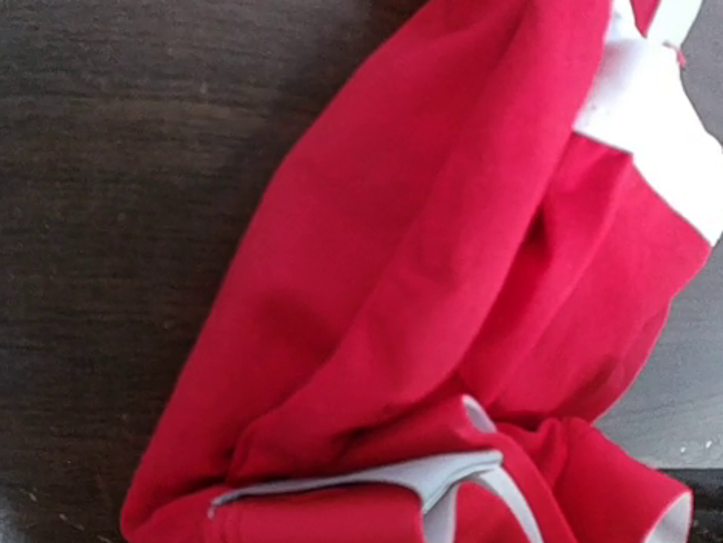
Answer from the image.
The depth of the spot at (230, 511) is seventy-five millimetres.
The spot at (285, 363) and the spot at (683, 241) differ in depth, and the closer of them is the spot at (285, 363).
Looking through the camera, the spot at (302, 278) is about eighty-two millimetres away.
